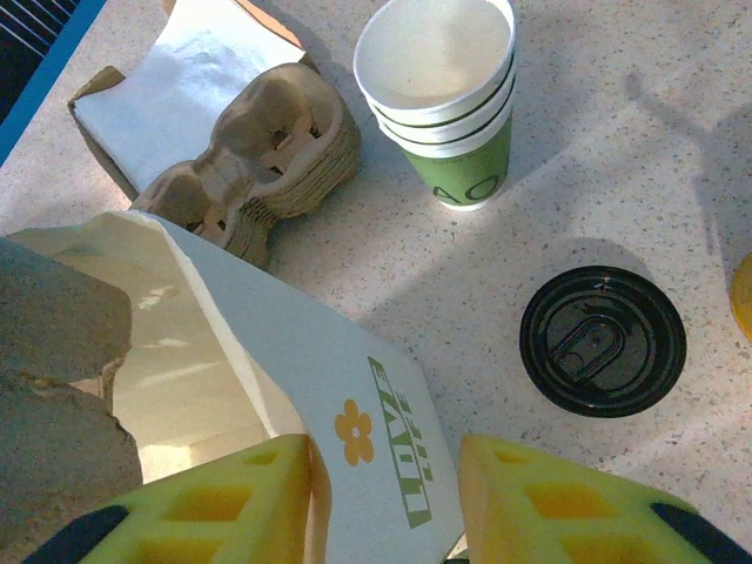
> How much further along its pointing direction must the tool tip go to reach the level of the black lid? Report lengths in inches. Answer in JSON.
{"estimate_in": 6.8}
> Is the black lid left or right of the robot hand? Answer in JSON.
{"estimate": "right"}
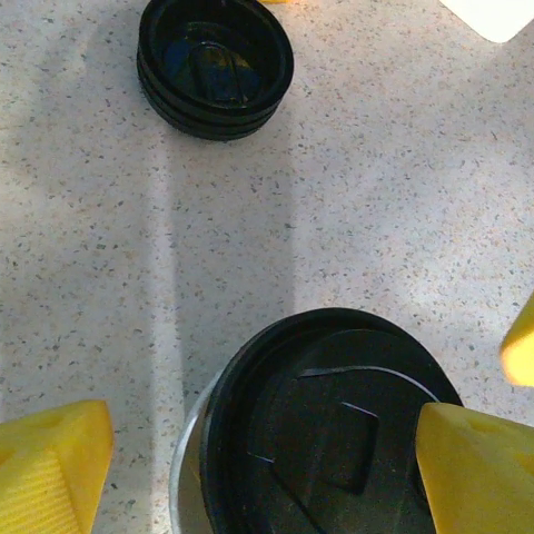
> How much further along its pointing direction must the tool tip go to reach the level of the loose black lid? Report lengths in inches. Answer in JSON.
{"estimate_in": 8.7}
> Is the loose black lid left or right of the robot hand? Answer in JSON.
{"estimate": "left"}
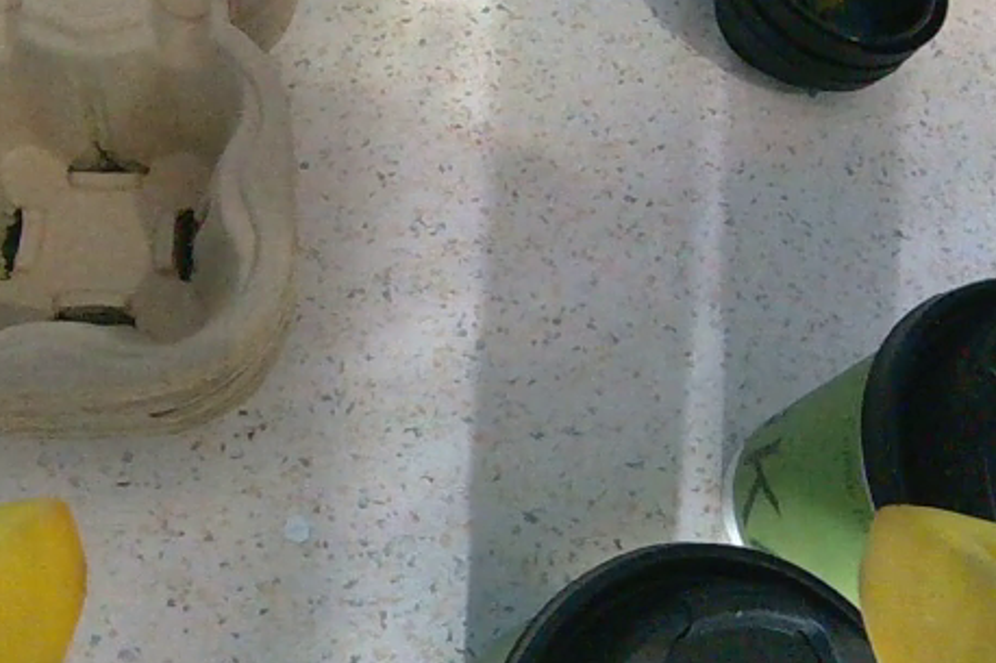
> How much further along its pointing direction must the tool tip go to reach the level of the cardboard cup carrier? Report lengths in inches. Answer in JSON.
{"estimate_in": 5.8}
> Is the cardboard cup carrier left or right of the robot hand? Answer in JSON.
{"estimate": "left"}
